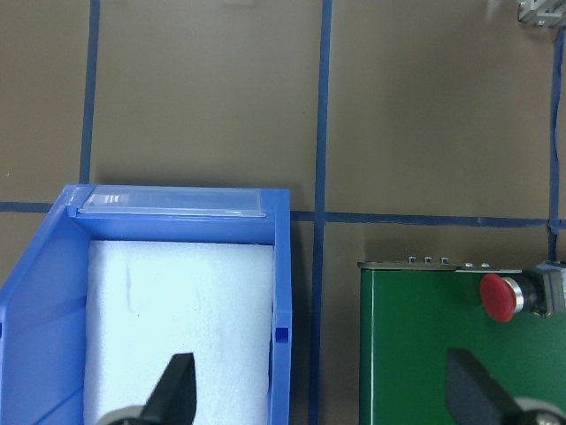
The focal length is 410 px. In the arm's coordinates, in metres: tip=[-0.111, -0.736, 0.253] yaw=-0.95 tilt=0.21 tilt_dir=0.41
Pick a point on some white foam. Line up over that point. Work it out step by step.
White foam: pixel (164, 298)
Where the gripper would land: (289, 294)
Gap right in the image ≈ -0.117 m
Gap up in the image ≈ 0.001 m
Image right, in the arm's axes = (cos(yaw), sin(yaw)) = (cos(-0.95), sin(-0.95)) = (0.582, -0.813)
Image up, in the arm's axes = (-sin(yaw), cos(yaw)) = (0.813, 0.582)
Move = gap right × image right + gap up × image up = -0.117 × (0.582, -0.813) + 0.001 × (0.813, 0.582) = (-0.067, 0.096) m
New position = tip + move = (-0.111, -0.736) + (-0.067, 0.096) = (-0.178, -0.640) m
Length of the move = √((-0.067)² + 0.096²) = 0.117 m
Lined up to begin with (within 0.02 m)? 0.117 ≥ 0.02, so no
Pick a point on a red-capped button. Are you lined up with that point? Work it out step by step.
Red-capped button: pixel (498, 296)
Where the gripper would land: (289, 294)
Gap right in the image ≈ 0.167 m
Gap up in the image ≈ 0.003 m
Image right, in the arm's axes = (cos(yaw), sin(yaw)) = (cos(-0.95), sin(-0.95)) = (0.582, -0.813)
Image up, in the arm's axes = (-sin(yaw), cos(yaw)) = (0.813, 0.582)
Move = gap right × image right + gap up × image up = 0.167 × (0.582, -0.813) + 0.003 × (0.813, 0.582) = (0.100, -0.134) m
New position = tip + move = (-0.111, -0.736) + (0.100, -0.134) = (-0.011, -0.870) m
Length of the move = √(0.100² + (-0.134)²) = 0.167 m
Lined up (within 0.02 m)? 0.167 ≥ 0.02, so no
